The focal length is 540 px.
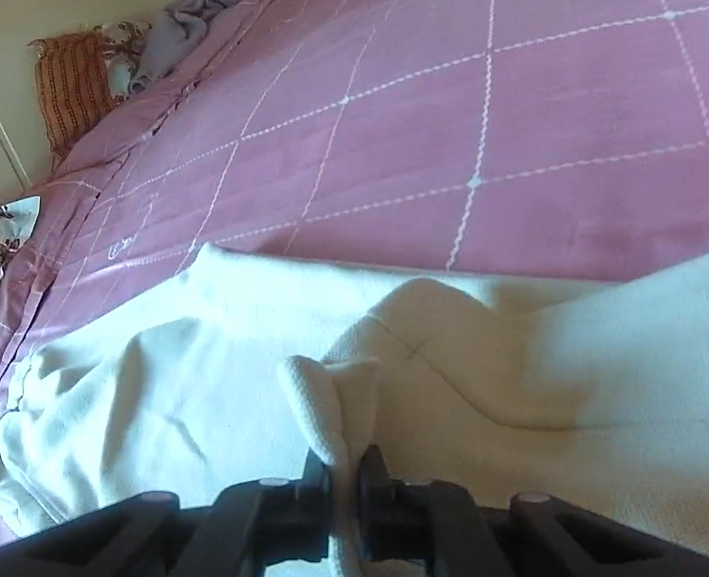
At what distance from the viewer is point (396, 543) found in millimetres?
94

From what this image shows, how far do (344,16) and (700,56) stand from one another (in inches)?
22.17

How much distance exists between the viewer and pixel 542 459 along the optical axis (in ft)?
0.587

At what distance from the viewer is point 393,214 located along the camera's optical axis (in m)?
0.378

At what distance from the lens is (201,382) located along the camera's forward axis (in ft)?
1.199

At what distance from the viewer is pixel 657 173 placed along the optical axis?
0.264 metres

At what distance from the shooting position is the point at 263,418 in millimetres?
308

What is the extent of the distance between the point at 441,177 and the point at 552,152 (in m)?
0.083

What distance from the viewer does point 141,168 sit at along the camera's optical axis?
80.5 cm

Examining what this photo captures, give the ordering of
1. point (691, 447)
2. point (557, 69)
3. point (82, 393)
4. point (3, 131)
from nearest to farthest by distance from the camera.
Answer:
point (691, 447) → point (557, 69) → point (82, 393) → point (3, 131)

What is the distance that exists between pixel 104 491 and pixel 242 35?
107.5cm

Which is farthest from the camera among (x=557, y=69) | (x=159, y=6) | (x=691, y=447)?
(x=159, y=6)

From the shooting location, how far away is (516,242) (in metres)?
0.296

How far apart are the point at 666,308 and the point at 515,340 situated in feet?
0.208

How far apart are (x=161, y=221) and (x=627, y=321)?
0.563 m

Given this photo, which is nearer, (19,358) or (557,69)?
(557,69)

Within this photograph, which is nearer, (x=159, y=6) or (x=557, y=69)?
(x=557, y=69)

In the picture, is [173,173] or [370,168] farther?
[173,173]

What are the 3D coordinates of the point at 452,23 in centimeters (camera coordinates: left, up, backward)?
(-9.8, 26.9, -49.6)

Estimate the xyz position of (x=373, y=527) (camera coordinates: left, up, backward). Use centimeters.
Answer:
(-0.4, -4.4, -9.5)

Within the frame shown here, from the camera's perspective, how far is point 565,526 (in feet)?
0.265

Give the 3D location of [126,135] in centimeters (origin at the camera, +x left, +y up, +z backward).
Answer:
(43.9, 30.4, -95.9)

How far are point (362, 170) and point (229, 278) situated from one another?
0.455 ft
